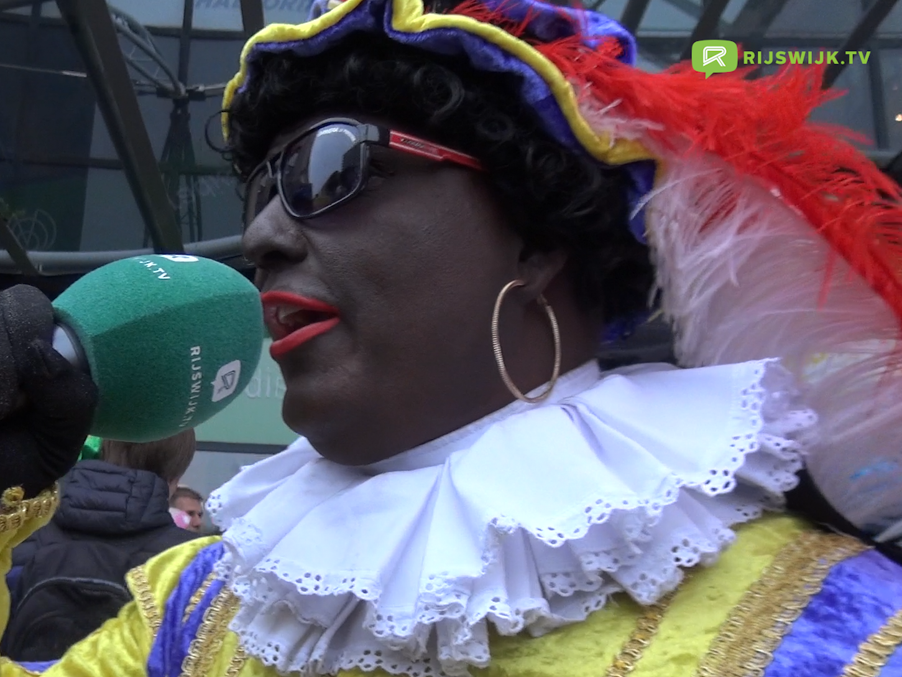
**Please work out how wide the green foam microphone cover at 164,340 is.
1: 14.3 cm
2: 9.5 cm**
2

**Estimate, in the real 3D scene, the distance from the dark sunglasses at 332,165 to the green foam microphone cover at 164,340.
1: 20.1 cm
2: 13.5 cm**
2

**How far does the gold hoop earring at 501,351 extend at its longest?
1: 6.9 cm
2: 2.5 cm
3: 4.1 cm
4: 11.5 cm**
1

**How far back from the lens is the gold hoop earring at 501,351?
1: 137.6 cm
2: 69.8 cm
3: 35.4 cm
4: 18.0 cm**
2

